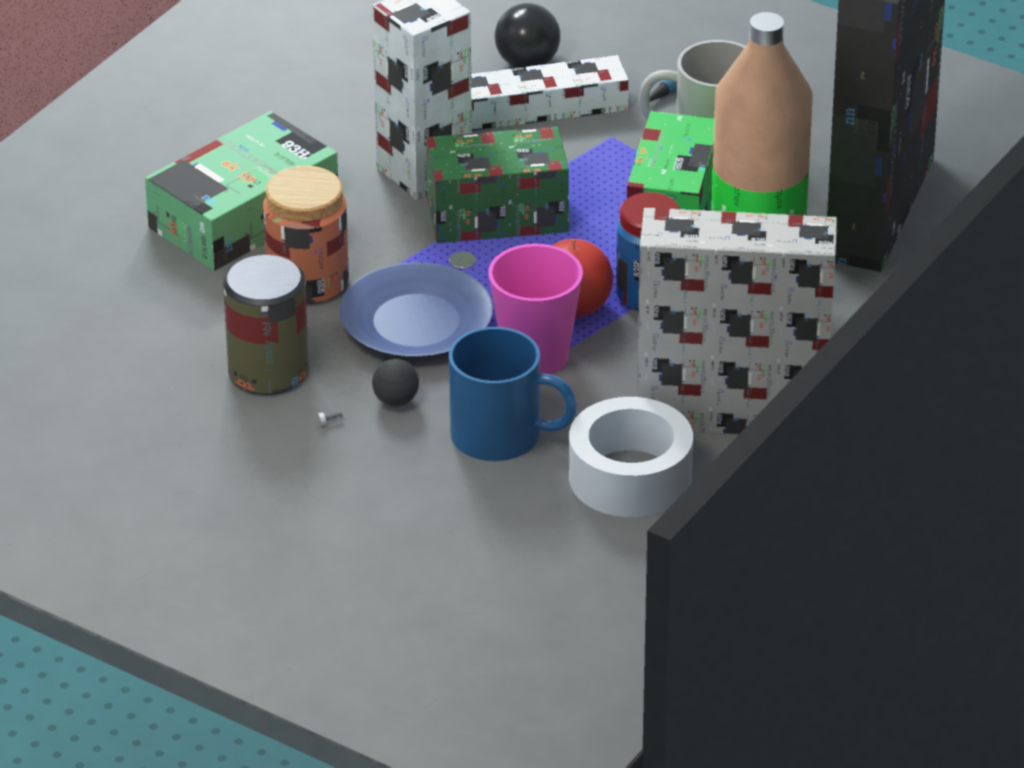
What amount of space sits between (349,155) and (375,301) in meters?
0.247

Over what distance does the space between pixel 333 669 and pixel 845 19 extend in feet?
2.552

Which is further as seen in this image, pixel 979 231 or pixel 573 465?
pixel 573 465

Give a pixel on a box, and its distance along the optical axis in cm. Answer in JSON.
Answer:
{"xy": [228, 188], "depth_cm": 403.0}

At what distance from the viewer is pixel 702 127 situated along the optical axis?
4080mm

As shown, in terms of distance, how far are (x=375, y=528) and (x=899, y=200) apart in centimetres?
64.6

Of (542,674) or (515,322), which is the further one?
(515,322)

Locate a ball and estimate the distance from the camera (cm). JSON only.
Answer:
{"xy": [395, 382], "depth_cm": 384.0}

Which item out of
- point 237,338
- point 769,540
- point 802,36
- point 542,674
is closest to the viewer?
point 769,540

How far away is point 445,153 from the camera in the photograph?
13.278ft

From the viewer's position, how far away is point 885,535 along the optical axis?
3531 millimetres

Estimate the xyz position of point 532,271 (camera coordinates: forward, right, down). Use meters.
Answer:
(3.908, 0.019, -0.103)

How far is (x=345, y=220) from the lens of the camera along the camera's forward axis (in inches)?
155.83

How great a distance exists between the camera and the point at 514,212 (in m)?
4.050

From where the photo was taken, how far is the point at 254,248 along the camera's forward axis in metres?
4.054

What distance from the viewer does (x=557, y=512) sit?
147.69 inches

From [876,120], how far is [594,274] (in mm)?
296

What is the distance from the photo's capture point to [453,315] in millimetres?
3967

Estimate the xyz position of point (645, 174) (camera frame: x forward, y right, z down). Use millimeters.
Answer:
(4020, 126, -198)
